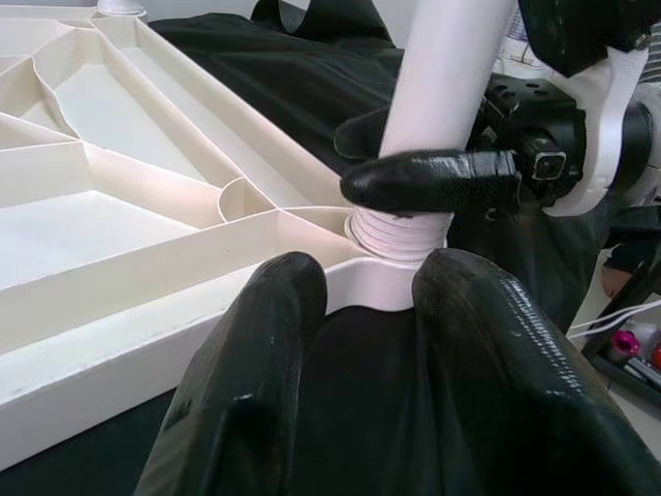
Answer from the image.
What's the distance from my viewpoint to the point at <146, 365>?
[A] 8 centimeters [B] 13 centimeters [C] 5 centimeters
[B] 13 centimeters
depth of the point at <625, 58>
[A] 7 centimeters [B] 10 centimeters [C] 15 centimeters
[C] 15 centimeters
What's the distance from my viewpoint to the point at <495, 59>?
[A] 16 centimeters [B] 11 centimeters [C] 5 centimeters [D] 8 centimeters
[A] 16 centimeters
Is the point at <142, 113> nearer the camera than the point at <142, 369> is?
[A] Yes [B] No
[B] No
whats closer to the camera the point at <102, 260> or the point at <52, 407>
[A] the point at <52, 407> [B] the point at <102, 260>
[A] the point at <52, 407>
